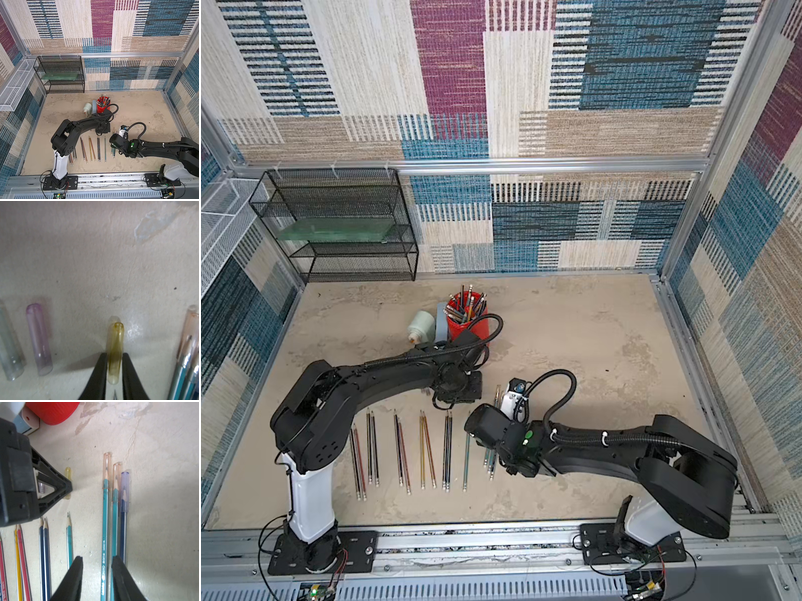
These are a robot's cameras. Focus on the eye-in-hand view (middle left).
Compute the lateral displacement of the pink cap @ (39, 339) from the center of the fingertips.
I need to move sideways to line up with the pink cap @ (39, 339), and the move is 0.053 metres to the left.
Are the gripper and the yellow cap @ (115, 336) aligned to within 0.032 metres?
yes
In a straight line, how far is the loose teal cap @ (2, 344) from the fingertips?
Measured from the fingertips, the loose teal cap @ (2, 344) is 0.082 metres away.
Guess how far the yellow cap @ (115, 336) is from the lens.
The photo places the yellow cap @ (115, 336) at a depth of 0.089 metres.
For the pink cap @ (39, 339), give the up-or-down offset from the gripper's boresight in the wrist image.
In the gripper frame, the vertical correction needed to align with the pink cap @ (39, 339) is 0.027 metres up.
